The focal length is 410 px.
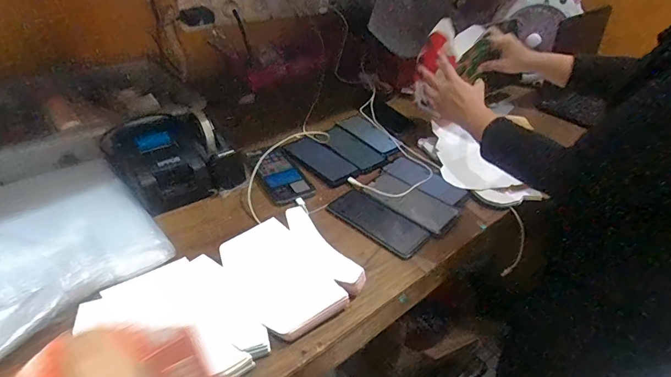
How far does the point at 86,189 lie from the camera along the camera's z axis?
63.8 centimetres

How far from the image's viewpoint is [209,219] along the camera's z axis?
2.141 feet

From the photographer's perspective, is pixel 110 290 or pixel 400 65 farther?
pixel 400 65

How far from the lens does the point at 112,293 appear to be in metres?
0.505

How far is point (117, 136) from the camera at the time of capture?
700 mm

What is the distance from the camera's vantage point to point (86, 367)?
247 mm

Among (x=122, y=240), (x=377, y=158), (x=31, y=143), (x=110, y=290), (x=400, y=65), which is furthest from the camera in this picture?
(x=400, y=65)

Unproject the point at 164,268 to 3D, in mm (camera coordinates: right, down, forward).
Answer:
(-227, 106, 542)

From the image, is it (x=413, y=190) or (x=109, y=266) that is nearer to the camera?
(x=109, y=266)

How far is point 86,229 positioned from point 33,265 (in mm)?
82

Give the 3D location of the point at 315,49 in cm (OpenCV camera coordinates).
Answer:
(-4.5, -32.1, 94.2)

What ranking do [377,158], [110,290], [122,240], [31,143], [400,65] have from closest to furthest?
[110,290], [122,240], [31,143], [377,158], [400,65]

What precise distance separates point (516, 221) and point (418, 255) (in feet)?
0.767

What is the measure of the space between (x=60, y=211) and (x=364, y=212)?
46.4 cm

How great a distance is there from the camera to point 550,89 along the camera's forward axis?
0.872m

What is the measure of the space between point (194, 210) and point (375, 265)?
306mm

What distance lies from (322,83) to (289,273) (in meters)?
0.549

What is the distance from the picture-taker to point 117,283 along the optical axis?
20.40 inches

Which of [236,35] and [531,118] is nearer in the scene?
[236,35]

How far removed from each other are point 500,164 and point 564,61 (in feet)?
0.891

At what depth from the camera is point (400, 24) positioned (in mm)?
950

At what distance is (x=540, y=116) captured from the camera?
963 mm

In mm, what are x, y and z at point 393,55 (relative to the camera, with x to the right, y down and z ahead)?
(134, -307, 943)
